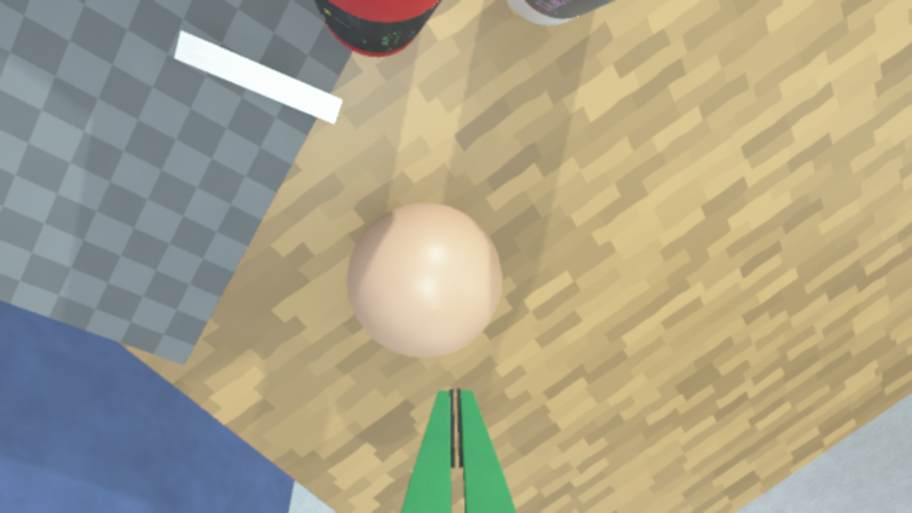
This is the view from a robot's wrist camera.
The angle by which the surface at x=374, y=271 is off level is 51 degrees.
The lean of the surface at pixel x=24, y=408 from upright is 0 degrees.
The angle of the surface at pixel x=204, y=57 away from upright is 90 degrees.
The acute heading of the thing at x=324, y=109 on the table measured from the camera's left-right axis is 23 degrees.
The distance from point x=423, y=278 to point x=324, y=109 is 9 centimeters.
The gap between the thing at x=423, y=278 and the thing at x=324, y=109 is 4 centimeters.
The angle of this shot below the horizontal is 68 degrees.
